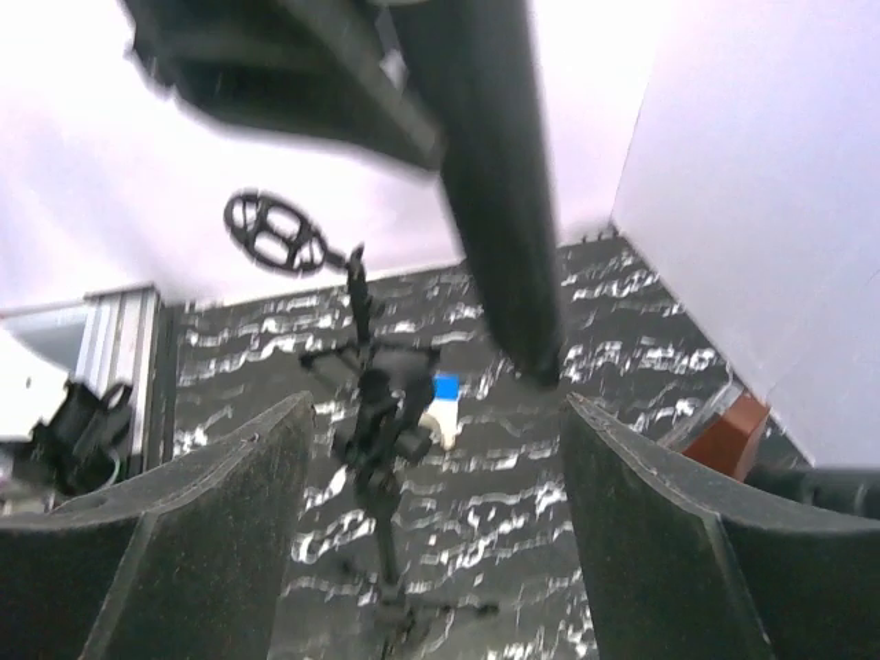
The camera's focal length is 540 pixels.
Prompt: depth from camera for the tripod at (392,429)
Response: 23.9 cm

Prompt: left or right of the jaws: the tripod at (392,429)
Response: left

